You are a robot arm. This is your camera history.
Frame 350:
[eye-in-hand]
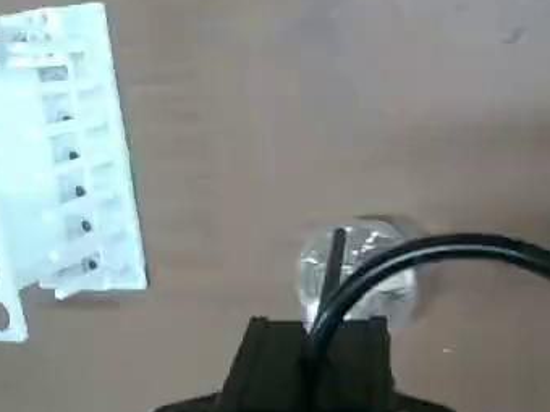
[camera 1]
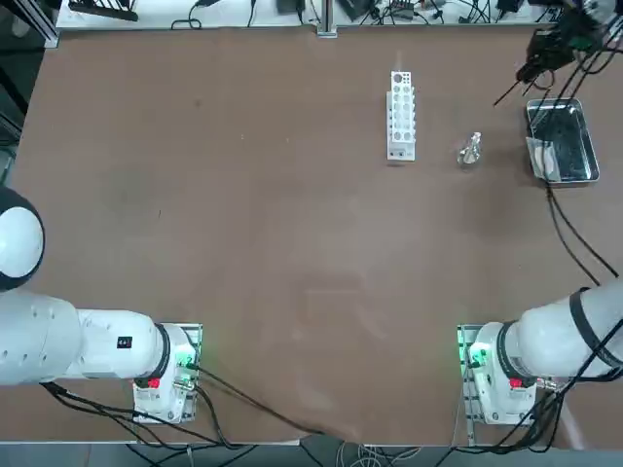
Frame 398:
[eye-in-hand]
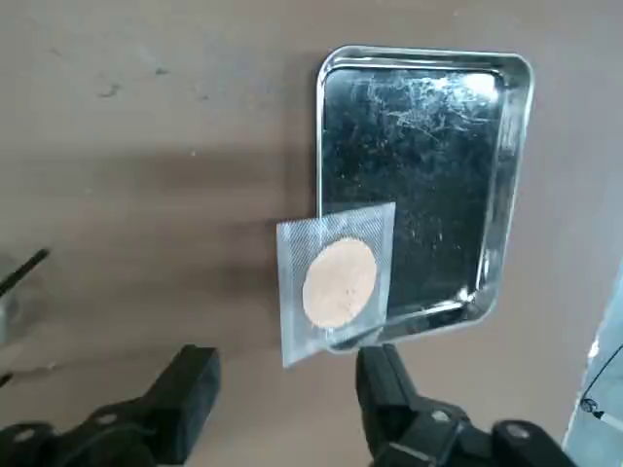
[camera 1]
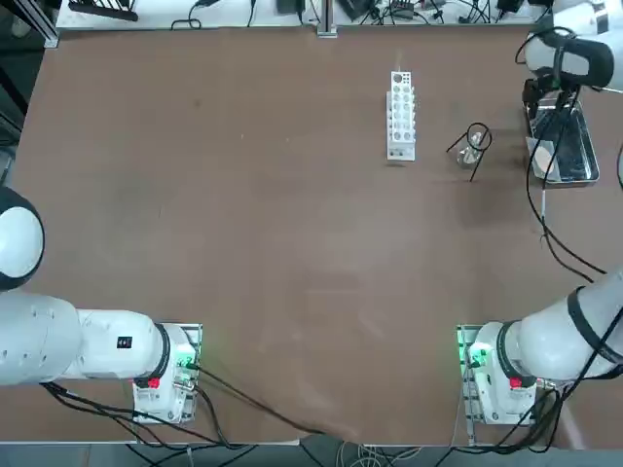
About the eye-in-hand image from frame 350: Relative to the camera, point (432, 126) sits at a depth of 38.7 centimeters.
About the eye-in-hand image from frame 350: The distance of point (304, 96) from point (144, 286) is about 20.5 centimeters.
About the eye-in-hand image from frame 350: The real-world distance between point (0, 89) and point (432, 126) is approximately 29.1 centimeters.
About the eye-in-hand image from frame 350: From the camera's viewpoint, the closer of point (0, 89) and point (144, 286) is point (0, 89).
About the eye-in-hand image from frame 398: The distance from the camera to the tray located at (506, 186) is 36.8 centimeters.
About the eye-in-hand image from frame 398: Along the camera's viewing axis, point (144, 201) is 27.7 centimeters out.
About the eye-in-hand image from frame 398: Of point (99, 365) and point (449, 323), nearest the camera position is point (99, 365).
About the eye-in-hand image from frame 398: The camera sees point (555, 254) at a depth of 44.4 centimeters.
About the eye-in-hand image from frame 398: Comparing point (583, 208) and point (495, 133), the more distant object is point (583, 208).
